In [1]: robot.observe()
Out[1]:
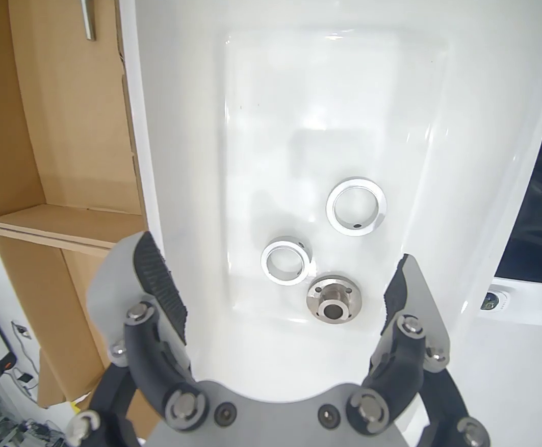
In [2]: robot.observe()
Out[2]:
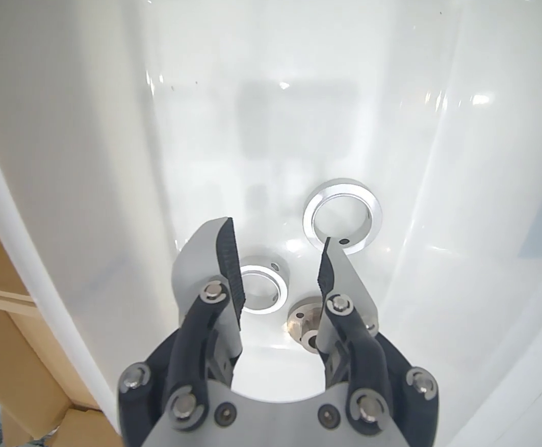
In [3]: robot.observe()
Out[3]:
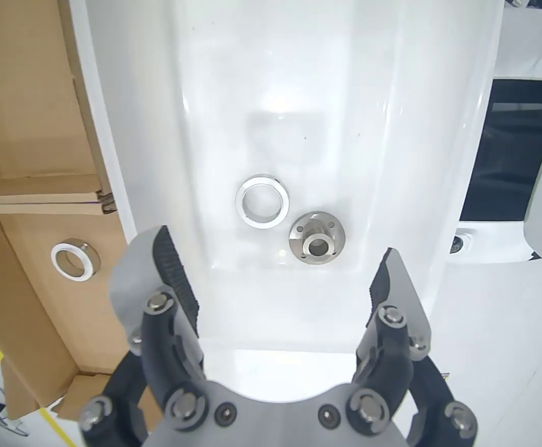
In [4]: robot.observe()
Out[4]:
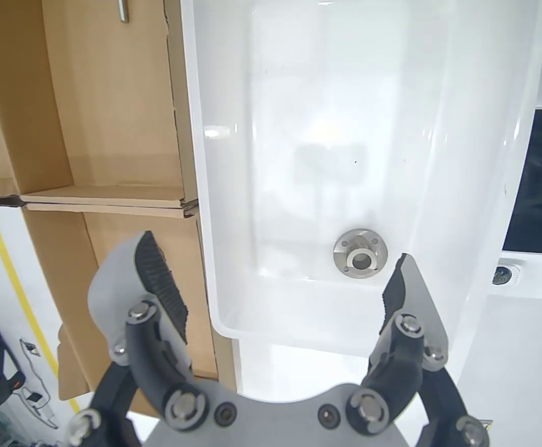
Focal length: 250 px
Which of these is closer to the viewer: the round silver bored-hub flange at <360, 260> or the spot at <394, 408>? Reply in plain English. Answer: That would be the spot at <394, 408>.
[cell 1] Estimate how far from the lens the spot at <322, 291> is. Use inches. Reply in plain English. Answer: I'd say 9.5 inches.
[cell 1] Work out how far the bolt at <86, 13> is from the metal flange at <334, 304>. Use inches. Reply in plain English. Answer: ~13.9 inches
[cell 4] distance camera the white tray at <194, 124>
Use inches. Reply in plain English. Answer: About 6.6 inches.
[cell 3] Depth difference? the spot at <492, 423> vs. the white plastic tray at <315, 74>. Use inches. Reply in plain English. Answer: Estimated 46.0 inches.
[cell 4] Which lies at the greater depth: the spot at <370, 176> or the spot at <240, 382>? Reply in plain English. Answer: The spot at <240, 382> sits farther back.
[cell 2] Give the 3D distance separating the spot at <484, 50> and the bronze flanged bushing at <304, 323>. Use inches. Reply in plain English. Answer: Just about 8.1 inches.
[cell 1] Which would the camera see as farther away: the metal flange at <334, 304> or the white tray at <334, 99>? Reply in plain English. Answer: The metal flange sits farther back.
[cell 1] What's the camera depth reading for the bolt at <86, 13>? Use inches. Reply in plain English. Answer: I'd estimate 8.5 inches.
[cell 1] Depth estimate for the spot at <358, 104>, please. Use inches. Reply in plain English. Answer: Depth: 7.6 inches.
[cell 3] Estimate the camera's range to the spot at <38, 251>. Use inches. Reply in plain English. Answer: Close to 11.0 inches.
